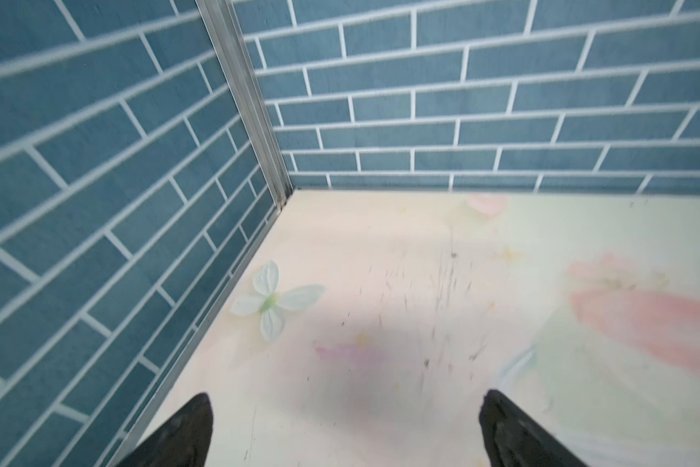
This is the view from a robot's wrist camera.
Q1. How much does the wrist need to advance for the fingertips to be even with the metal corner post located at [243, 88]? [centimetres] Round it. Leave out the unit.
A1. 41

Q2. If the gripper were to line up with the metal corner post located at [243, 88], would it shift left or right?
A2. left

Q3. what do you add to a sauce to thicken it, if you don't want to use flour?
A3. cornstarch slurry

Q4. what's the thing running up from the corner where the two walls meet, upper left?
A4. a silver metal corner strip

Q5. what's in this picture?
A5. A wrist camera view of an empty, pale floral-print surface with some dark scuffs, boxed in by blue brick-pattern walls, with two dark gripper tips at the bottom edge.

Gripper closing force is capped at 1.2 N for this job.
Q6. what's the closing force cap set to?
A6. The closing force is capped at 1.2 N.

